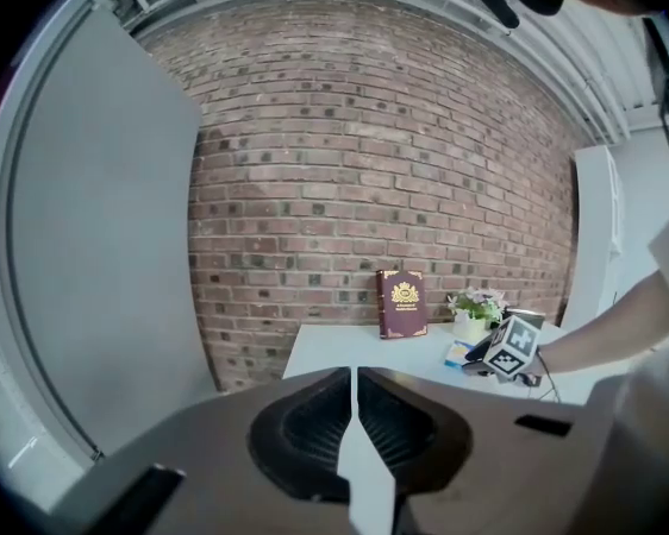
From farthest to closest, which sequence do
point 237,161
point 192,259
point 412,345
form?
point 192,259, point 237,161, point 412,345

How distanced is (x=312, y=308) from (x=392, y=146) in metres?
0.638

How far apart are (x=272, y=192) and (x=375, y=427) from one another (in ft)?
2.064

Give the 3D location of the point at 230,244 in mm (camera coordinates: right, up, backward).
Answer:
(-358, 81, -577)

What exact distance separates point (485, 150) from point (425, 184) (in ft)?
1.253

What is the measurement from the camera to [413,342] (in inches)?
20.04

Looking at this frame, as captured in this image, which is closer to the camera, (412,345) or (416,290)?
(412,345)

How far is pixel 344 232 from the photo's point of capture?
23.12 inches

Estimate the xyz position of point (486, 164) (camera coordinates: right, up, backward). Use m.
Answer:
(0.635, 0.454, -0.556)

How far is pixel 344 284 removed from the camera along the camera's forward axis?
615 millimetres

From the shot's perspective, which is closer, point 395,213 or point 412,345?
point 412,345

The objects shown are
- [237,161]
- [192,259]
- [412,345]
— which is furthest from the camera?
[192,259]

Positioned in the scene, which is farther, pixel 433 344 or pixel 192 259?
pixel 192 259

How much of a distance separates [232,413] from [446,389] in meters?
0.085

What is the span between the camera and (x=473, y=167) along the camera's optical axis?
558 millimetres

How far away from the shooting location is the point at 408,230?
1.945 ft

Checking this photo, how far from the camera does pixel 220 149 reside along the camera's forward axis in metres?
0.522

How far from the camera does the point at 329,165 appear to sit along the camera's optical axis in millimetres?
550

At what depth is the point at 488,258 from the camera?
0.621 m

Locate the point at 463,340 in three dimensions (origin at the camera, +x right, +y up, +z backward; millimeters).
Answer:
(443, -252, -500)

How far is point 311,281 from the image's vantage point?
609 mm

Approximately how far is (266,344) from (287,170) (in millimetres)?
625

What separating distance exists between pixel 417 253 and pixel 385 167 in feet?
1.072
